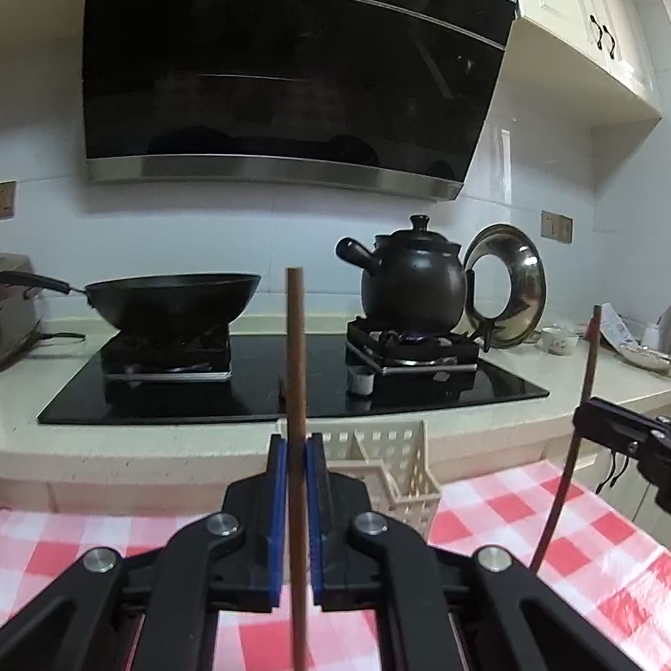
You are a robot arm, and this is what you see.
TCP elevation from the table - 243 millimeters.
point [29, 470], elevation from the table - 72 millimeters.
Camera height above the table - 310 millimeters.
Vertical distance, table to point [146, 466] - 82 millimeters.
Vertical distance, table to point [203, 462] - 86 millimeters.
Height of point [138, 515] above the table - 0 millimeters.
